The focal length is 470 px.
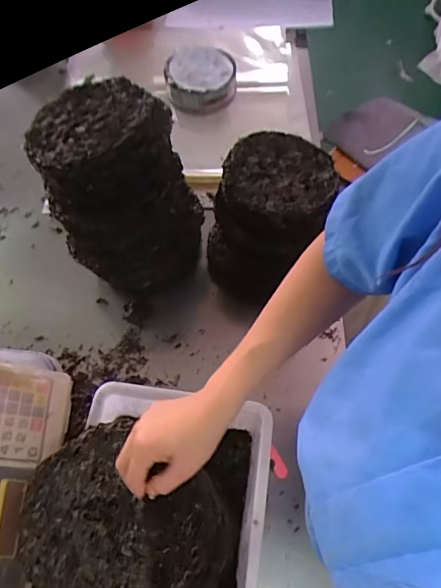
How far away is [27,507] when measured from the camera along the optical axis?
52.8 cm

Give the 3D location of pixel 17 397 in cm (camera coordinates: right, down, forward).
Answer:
(-26.3, 13.5, 61.2)

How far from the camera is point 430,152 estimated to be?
343 millimetres

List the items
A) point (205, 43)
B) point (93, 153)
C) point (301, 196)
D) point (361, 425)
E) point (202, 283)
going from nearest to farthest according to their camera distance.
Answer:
point (361, 425) < point (93, 153) < point (301, 196) < point (202, 283) < point (205, 43)

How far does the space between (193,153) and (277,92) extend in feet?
0.951

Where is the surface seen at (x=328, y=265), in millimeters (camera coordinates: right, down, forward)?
(103, -27, 445)

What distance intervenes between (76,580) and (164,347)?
1.474 ft

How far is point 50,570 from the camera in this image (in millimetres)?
493

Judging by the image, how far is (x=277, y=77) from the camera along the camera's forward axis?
1219 mm

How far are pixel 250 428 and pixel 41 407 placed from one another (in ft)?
1.111

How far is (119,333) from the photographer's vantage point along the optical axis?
910mm

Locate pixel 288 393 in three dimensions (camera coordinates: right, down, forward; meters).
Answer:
(0.127, 0.186, 0.876)

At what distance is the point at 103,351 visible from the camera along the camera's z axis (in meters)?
0.890

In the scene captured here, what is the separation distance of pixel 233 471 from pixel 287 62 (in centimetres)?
100.1

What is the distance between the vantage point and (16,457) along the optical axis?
23.14 inches

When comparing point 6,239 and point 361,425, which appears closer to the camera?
point 361,425

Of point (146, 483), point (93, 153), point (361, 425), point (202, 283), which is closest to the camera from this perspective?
point (361, 425)

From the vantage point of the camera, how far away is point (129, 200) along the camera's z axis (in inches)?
27.88

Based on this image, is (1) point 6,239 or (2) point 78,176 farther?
(1) point 6,239

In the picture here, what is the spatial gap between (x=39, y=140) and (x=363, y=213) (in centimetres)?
50.4

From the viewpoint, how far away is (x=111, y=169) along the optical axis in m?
0.659

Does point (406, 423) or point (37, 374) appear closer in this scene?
point (406, 423)

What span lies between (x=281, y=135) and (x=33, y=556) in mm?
758
